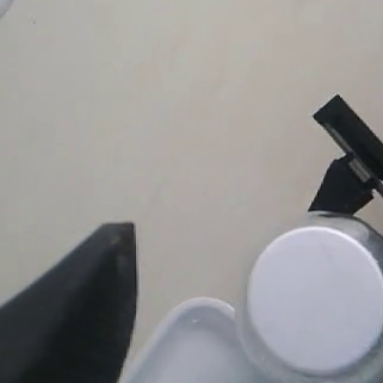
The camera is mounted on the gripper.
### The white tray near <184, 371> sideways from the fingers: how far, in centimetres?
Close to 5.2 cm left.

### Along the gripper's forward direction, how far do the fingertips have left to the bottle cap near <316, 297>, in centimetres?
About 3.3 cm.

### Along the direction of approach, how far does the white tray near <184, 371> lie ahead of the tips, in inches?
About 7.5 in along the axis.

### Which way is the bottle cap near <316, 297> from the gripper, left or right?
Easy: right.

